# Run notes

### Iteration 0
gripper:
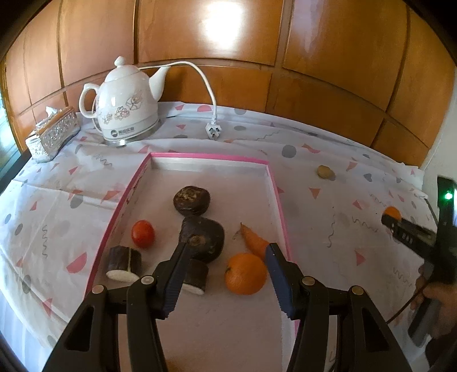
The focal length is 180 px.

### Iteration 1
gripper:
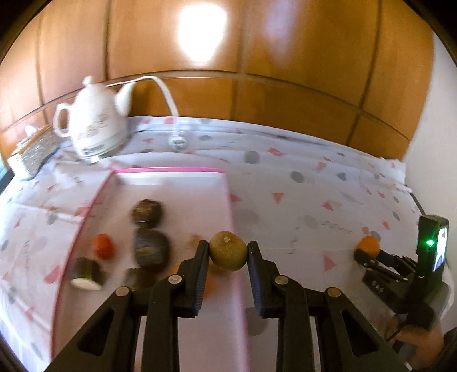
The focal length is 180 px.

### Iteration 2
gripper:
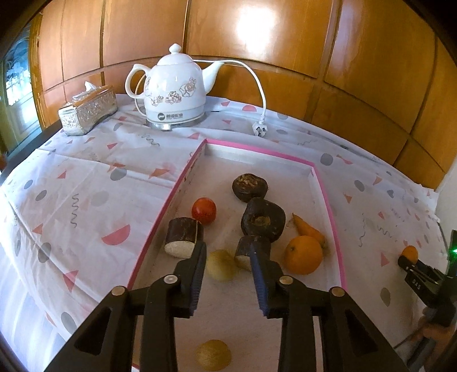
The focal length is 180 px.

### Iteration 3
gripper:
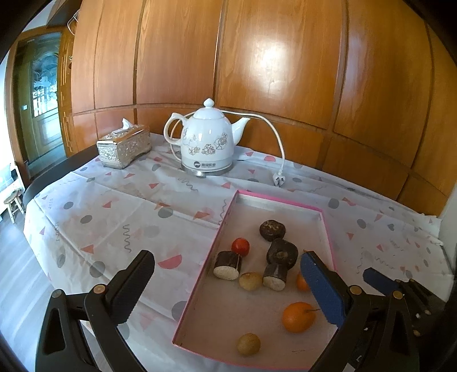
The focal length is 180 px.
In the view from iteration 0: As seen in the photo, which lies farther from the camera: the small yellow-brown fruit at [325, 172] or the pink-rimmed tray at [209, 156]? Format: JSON {"result": "small yellow-brown fruit"}
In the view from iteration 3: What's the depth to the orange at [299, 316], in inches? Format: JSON {"result_in": 6.0}
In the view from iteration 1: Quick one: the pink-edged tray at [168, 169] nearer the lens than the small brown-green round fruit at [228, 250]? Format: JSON {"result": false}
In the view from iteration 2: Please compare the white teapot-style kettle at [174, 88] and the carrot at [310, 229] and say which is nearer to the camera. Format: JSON {"result": "carrot"}
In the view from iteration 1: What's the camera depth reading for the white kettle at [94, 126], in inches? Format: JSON {"result_in": 10.3}
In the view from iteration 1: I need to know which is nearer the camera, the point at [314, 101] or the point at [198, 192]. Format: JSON {"result": "point at [198, 192]"}
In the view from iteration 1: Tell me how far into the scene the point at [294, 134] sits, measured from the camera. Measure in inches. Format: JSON {"result_in": 17.3}
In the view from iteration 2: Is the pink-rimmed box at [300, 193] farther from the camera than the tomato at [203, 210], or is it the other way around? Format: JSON {"result": "pink-rimmed box"}
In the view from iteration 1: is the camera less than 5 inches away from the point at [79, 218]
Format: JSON {"result": false}
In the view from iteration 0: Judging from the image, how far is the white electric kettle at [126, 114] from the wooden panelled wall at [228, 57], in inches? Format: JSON {"result_in": 10.7}
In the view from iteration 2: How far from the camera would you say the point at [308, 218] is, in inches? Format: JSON {"result_in": 8.4}
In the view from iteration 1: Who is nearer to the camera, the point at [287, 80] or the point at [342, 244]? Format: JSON {"result": "point at [342, 244]"}
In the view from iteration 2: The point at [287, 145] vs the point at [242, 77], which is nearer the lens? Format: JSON {"result": "point at [287, 145]"}
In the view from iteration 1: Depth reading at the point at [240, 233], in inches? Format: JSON {"result_in": 8.6}
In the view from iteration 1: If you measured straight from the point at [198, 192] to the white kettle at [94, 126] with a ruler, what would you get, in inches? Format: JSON {"result_in": 10.6}
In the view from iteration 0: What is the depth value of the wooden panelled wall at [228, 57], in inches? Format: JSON {"result_in": 12.8}
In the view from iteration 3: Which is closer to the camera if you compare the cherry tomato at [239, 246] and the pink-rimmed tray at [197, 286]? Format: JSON {"result": "pink-rimmed tray"}
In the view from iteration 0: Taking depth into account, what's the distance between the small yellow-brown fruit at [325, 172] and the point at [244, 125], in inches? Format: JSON {"result_in": 8.7}
